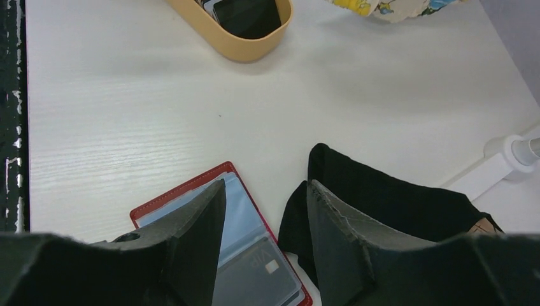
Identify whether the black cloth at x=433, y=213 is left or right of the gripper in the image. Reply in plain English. Aligning the TCP with the black cloth at x=433, y=213 requires a shift to the right.
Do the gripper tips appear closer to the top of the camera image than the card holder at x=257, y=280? Yes.
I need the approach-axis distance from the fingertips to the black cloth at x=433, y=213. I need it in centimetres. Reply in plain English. The approach-axis offset between the TCP and the black cloth at x=433, y=213 is 5.2 centimeters.
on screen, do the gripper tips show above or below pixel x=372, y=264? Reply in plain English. In the camera image, the gripper tips are above pixel x=372, y=264.
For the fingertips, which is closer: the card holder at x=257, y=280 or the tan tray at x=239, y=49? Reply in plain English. Given the card holder at x=257, y=280 and the tan tray at x=239, y=49, the closer one to the gripper is the card holder.
